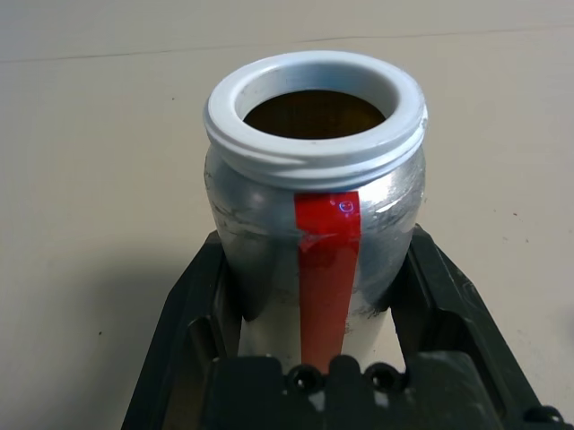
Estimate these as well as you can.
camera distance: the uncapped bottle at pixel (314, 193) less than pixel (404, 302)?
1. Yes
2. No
1

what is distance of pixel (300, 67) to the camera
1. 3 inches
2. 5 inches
1

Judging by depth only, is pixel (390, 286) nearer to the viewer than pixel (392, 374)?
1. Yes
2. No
2

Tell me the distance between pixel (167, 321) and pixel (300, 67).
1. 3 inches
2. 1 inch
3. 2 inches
1

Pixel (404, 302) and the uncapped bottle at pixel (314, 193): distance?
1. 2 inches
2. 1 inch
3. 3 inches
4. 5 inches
1

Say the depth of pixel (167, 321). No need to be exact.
3 inches.

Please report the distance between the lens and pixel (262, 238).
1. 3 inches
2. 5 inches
1

